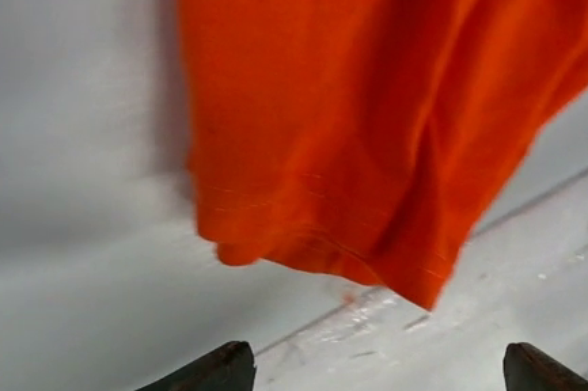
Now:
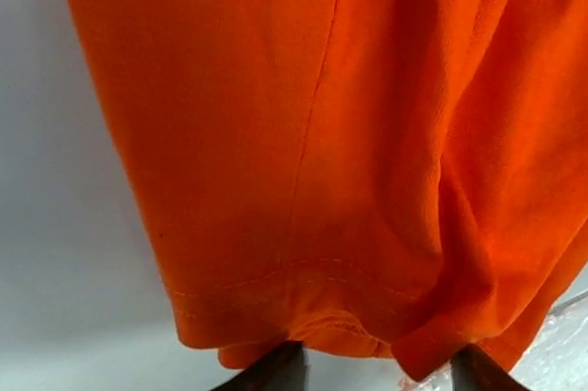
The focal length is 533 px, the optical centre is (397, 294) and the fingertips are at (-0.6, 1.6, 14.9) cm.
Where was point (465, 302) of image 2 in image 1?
[423, 223]
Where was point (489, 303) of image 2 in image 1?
[441, 222]
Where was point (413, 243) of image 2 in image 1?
[394, 167]
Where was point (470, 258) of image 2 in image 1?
[436, 177]
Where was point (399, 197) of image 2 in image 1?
[388, 122]
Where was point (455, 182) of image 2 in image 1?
[431, 114]
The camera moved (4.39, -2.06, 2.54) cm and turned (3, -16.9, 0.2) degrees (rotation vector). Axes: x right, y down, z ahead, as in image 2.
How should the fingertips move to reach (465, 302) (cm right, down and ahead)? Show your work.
Same point in image 1: (423, 223)
Lens distortion: small
Corrected for the turn = (423, 223) rotated by (-3, 16.9, -0.2) degrees = (587, 248)
Disparity in x = 587 - 465 = 122 px
Pixels from centre = 587 - 397 = 190 px
Depth = (focal length * move right - pixels from centre * move ahead) / disparity = (533 * 4.39 - 190 * 2.54) / 122 = (2339.87 - 482.6) / 122 = 1857.27 / 122 = 15.2 cm
Right of the camera = (x - centre x) * depth / focal length = (465 - 397) * 15.2 / 533 = 1.9 cm
Down from the camera = (y - centre y) * depth / focal length = (302 - 294) * 15.2 / 533 = 0.2 cm
From the fingertips = (right, down, depth) - fingertips = (1.9, 0.2, 15.2) - (-0.6, 1.6, 14.9) = (2.5, -1.4, 0.3) cm
Between the fingers? maybe
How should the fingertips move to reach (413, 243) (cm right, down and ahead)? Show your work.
Same point in image 1: (394, 167)
Lens distortion: small
Corrected for the turn = (394, 167) rotated by (-3, 16.9, -0.2) degrees = (554, 191)
Disparity in x = 554 - 413 = 141 px
Pixels from centre = 554 - 397 = 157 px
Depth = (focal length * move right - pixels from centre * move ahead) / disparity = (533 * 4.39 - 157 * 2.54) / 141 = (2339.87 - 398.78) / 141 = 1941.09 / 141 = 13.8 cm
Right of the camera = (x - centre x) * depth / focal length = (413 - 397) * 13.8 / 533 = 0.4 cm
Down from the camera = (y - centre y) * depth / focal length = (243 - 294) * 13.8 / 533 = -1.3 cm
From the fingertips = (right, down, depth) - fingertips = (0.4, -1.3, 13.8) - (-0.6, 1.6, 14.9) = (1.0, -2.9, -1.1) cm
Between the fingers? no
